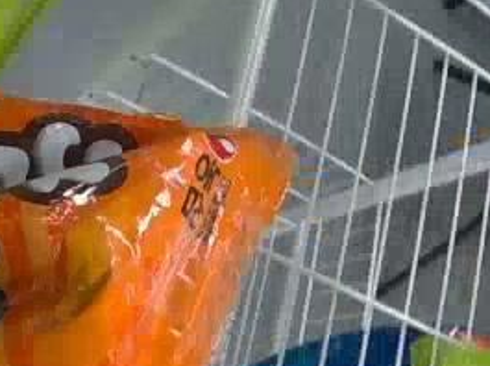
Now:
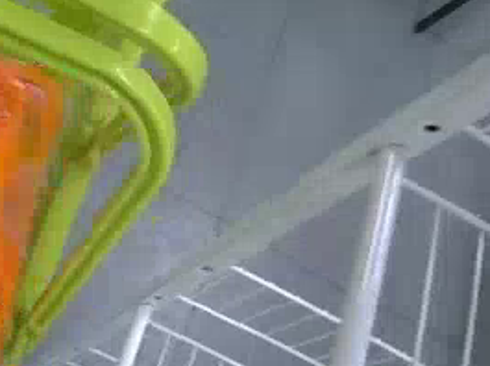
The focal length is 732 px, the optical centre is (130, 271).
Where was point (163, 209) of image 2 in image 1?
[89, 57]
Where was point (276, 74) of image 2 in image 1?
out of view
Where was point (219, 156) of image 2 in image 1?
[141, 3]
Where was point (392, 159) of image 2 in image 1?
out of view
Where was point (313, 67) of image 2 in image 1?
out of view
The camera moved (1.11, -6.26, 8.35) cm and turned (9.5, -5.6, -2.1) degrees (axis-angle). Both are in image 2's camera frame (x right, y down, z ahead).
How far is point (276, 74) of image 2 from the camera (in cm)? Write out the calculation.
Same point in image 1: out of view, so can't triangulate
Estimated depth ~ 161.6 cm
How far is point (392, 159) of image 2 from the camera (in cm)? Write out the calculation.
Same point in image 1: out of view, so can't triangulate
Estimated depth ~ 30.6 cm
